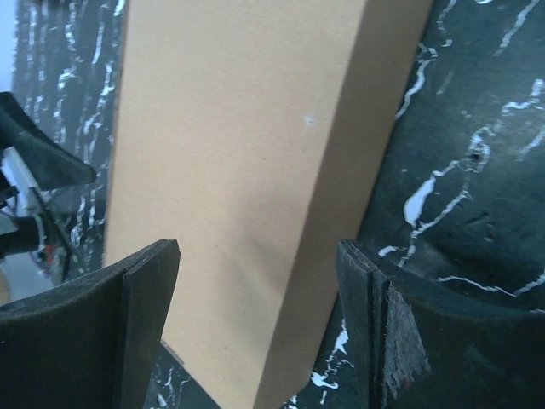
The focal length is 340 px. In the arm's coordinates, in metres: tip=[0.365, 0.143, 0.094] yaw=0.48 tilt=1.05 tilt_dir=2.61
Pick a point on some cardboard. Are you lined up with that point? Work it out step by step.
Cardboard: pixel (258, 106)
Where the gripper would land if lowered straight down: (277, 241)
Offset right in the image ≈ -0.009 m
Offset up in the image ≈ 0.065 m
Image right, in the arm's axes = (cos(yaw), sin(yaw)) = (cos(0.48), sin(0.48)) = (0.887, 0.462)
Image up, in the arm's axes = (-sin(yaw), cos(yaw)) = (-0.462, 0.887)
Move = offset right × image right + offset up × image up = -0.009 × (0.887, 0.462) + 0.065 × (-0.462, 0.887) = (-0.038, 0.053) m
Target = tip + move = (0.365, 0.143) + (-0.038, 0.053) = (0.327, 0.196) m
Distance to move = √((-0.038)² + 0.053²) = 0.065 m
Lined up (within 0.02 m)? 0.065 ≥ 0.02, so no
